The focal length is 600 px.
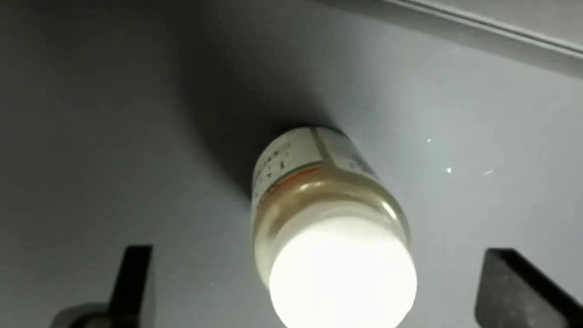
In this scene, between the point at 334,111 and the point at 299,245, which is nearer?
the point at 299,245

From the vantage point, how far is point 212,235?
0.905 feet

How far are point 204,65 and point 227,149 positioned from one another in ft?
0.124

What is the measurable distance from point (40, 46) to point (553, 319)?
0.215 metres

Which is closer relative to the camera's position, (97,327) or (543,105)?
(97,327)

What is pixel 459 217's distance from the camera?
28.1 cm

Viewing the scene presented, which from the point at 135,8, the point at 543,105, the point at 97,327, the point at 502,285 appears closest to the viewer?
the point at 97,327

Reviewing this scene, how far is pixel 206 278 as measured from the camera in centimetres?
28.1

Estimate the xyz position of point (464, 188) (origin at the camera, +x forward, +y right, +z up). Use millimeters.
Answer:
(277, 74, -11)

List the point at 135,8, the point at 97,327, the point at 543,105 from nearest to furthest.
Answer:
1. the point at 97,327
2. the point at 135,8
3. the point at 543,105

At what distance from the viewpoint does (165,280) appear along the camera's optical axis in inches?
11.03

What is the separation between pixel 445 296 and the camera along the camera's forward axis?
291mm

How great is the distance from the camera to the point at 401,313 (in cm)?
17.4

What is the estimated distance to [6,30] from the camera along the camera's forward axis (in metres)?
0.247

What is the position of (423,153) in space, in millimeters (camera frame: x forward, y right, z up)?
(272, 56, 4)

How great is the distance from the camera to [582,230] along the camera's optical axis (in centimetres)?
28.6

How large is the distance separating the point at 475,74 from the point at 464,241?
7.4cm

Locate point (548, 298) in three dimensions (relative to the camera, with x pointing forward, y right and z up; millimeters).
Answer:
(136, 54, -29)

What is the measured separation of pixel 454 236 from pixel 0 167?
208 mm

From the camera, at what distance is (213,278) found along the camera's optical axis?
0.281m

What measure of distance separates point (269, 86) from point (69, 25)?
0.088m

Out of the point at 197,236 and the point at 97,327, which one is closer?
the point at 97,327

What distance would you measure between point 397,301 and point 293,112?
11.3cm
